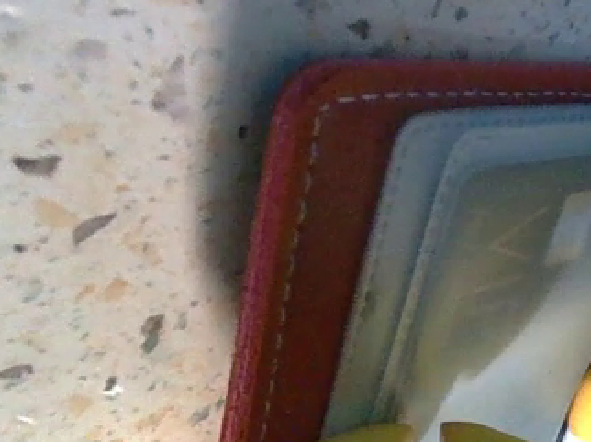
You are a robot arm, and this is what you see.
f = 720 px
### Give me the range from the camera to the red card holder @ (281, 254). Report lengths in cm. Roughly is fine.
7 centimetres

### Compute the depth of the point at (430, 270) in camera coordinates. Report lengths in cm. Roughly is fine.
8 centimetres

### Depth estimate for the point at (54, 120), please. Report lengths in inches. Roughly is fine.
2 inches

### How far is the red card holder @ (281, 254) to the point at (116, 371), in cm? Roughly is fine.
2 centimetres

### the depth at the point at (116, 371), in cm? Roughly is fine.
7 centimetres

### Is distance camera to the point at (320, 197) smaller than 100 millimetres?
Yes

